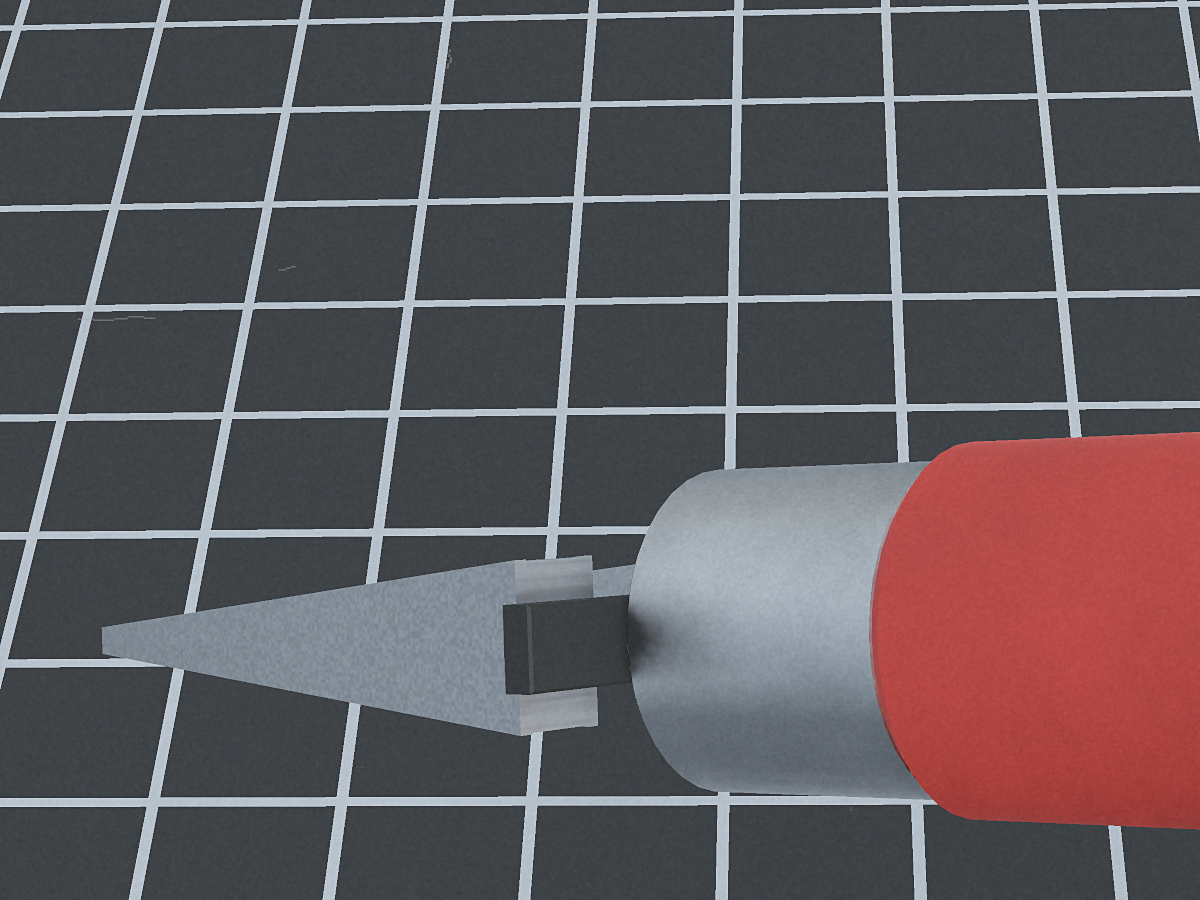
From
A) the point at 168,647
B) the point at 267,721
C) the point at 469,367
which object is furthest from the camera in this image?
the point at 469,367

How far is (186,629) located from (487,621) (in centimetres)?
8.3

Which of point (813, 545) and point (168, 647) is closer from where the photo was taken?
point (813, 545)

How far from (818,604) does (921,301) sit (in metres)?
0.51

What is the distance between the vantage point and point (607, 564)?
0.92 m

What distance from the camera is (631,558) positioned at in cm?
91.9

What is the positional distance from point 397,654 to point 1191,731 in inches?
5.59

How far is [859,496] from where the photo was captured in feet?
1.67

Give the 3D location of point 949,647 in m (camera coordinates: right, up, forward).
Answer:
(0.054, -0.030, 0.480)

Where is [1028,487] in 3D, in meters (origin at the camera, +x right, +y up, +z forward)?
(0.066, -0.006, 0.483)

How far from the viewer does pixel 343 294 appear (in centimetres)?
101.5

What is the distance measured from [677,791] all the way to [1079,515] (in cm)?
39.2

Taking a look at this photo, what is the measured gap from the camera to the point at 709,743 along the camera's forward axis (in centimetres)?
52.0

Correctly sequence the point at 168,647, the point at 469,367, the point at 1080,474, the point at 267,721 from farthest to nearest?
the point at 469,367 > the point at 267,721 > the point at 168,647 > the point at 1080,474

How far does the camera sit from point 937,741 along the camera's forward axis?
1.597 ft

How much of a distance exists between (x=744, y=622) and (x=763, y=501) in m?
0.02

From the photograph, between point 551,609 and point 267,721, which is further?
point 267,721

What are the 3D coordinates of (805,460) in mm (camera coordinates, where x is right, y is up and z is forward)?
(62, -3, 946)

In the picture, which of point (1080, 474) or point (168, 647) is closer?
point (1080, 474)

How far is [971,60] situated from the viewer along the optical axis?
42.84 inches

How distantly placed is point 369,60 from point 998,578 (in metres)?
0.67

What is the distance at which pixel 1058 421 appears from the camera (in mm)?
952

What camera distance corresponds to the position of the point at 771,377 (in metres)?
0.97
